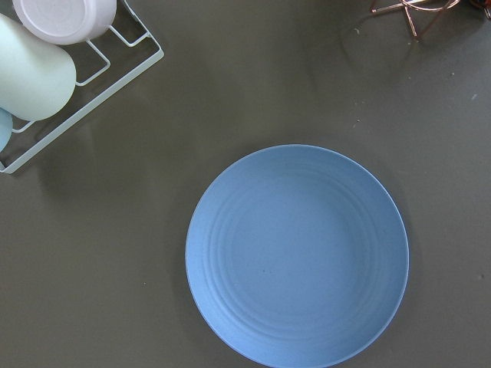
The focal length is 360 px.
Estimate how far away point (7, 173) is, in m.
0.409
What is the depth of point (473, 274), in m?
0.378
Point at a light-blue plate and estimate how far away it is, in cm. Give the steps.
Pixel: (297, 249)
Endpoints: (186, 256), (408, 256)
Apparent size = 408 − 186 = 222 px
Actual size ≈ 22.7 cm
Depth = focal length × actual size / apparent size = 360 × 22.7 / 222 = 36.8 cm
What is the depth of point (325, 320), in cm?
37.5
